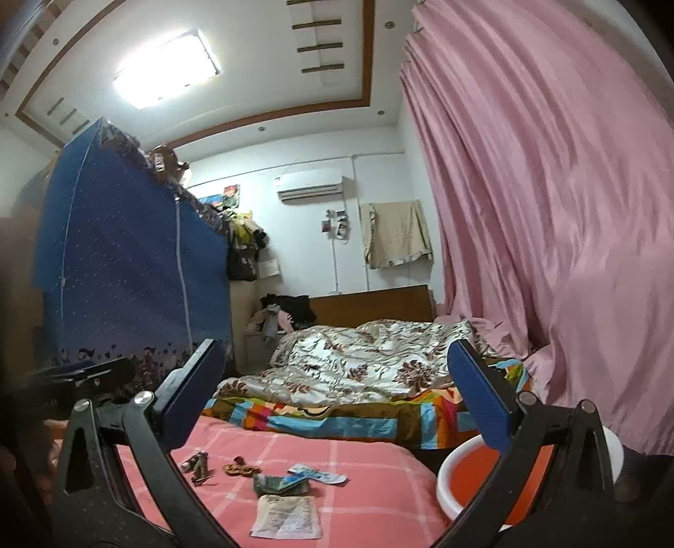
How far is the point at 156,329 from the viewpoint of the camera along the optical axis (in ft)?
3.466

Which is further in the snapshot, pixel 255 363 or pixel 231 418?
pixel 255 363

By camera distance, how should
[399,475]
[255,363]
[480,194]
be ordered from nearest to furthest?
[399,475], [480,194], [255,363]

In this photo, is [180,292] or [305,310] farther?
[305,310]

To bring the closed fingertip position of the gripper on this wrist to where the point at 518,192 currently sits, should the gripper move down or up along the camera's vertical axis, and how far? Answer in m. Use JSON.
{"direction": "up", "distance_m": 0.351}

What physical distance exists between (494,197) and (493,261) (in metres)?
0.351

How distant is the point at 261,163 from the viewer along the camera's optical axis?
10.895 ft

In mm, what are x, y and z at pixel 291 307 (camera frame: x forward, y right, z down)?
(2631, -417, 408)

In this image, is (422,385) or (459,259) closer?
(422,385)

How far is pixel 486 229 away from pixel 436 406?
99.1 cm

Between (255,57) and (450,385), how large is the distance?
130.71 inches

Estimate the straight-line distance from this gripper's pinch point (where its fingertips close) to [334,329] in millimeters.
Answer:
1638

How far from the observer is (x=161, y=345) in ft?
3.505

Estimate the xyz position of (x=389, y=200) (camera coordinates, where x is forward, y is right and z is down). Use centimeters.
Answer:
(304.2, 71.1, -83.0)

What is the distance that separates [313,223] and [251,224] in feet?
2.402

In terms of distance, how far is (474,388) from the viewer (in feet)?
0.268

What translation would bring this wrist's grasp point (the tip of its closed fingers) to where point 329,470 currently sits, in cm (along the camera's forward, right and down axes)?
(13.8, -0.4, 23.2)

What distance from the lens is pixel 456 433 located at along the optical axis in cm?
55.6

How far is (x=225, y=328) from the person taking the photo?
6.121 ft

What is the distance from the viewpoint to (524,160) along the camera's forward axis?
75.3cm

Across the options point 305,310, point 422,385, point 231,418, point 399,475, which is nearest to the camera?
point 399,475

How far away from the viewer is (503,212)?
1.142 m

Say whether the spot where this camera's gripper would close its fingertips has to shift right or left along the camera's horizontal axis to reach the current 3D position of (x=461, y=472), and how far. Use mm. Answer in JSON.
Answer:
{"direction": "right", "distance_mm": 195}

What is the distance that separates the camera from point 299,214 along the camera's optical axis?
3.090 metres

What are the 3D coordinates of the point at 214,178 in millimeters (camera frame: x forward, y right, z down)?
(3356, -1713, -1313)

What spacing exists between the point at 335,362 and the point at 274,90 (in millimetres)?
3130

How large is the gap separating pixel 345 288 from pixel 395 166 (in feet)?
5.667
